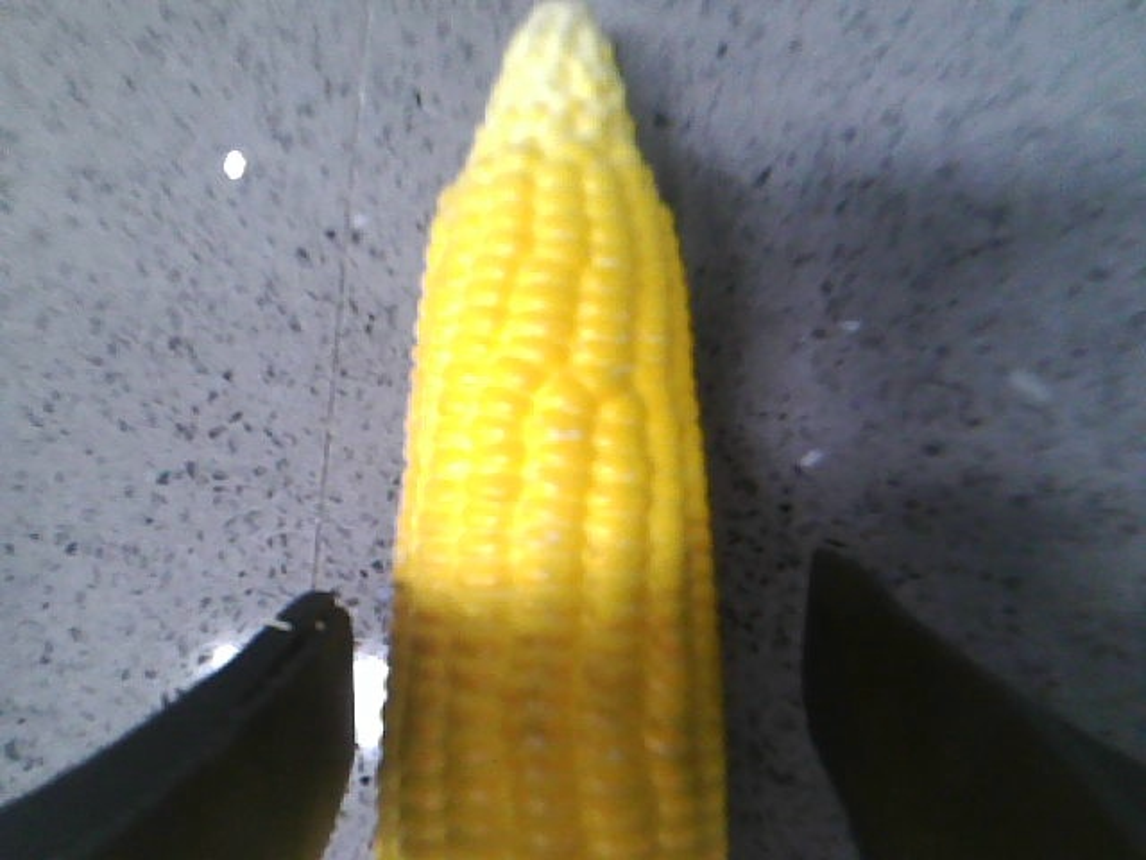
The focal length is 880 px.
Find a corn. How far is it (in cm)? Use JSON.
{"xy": [555, 721], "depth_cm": 10.8}
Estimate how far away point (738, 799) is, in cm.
15.0
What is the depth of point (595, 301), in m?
0.122
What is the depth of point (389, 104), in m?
0.175
